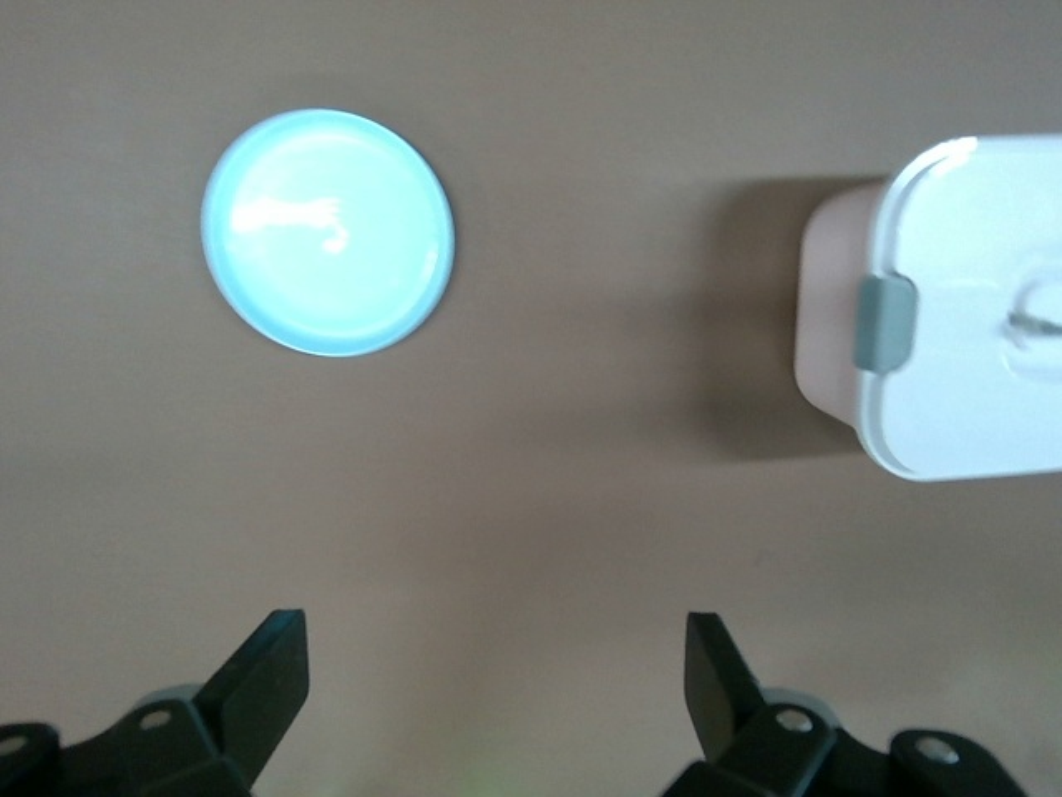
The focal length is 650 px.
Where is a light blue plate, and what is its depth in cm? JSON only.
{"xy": [326, 215], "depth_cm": 50.6}
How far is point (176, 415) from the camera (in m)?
0.529
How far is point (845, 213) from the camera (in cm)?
49.6
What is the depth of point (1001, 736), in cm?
74.9
